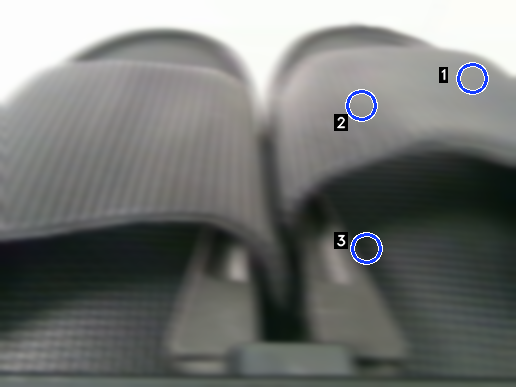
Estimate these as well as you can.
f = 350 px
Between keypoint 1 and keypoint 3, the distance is 5.0 centimeters.
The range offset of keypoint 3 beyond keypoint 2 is 2.0 centimeters.
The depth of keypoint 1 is 8.4 centimeters.
